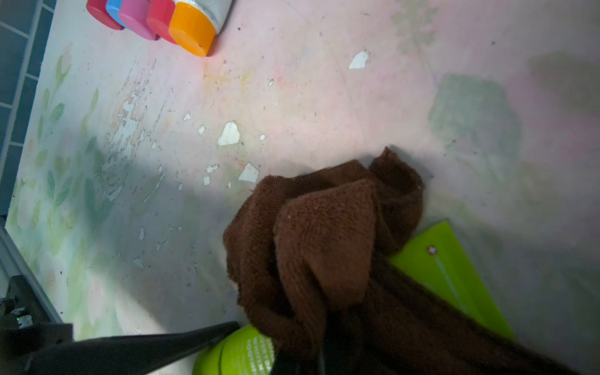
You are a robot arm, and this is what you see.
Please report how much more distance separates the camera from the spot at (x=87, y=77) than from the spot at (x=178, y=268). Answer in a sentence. Depth difference is 4.5 inches.
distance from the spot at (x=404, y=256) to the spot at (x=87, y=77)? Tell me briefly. About 16.8 inches apart.
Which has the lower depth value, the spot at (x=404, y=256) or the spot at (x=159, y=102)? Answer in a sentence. That's the spot at (x=404, y=256).
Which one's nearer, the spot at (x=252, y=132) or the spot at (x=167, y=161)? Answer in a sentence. The spot at (x=252, y=132) is the nearer one.
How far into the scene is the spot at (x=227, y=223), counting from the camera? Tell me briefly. Maybe 6.1 inches.
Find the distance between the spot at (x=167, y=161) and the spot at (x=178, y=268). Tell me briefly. Roughly 3.5 inches.
